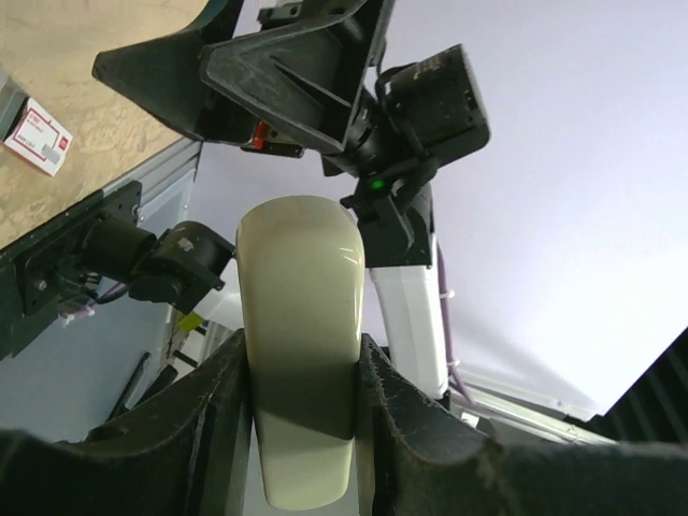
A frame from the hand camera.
Which is nearer to us in this shot, point (514, 168) or point (332, 73)?
Answer: point (332, 73)
Estimate how far point (604, 198) lies from point (504, 63) in the physical scene. I need it in mm. Roughly is fine. Just the number.
Answer: 265
Given point (681, 353) and point (604, 198), return the one farther from the camera.
Answer: point (681, 353)
How much is the distance from point (423, 143) to point (358, 289), in mm? Roughly is fine. Just the number.
Answer: 252
Is point (504, 63) more remote from the camera than point (358, 289)?
Answer: Yes
Compute the depth of point (423, 143) in camera coordinates. I need it in mm. Roughly is fine. Just the number.
Answer: 332
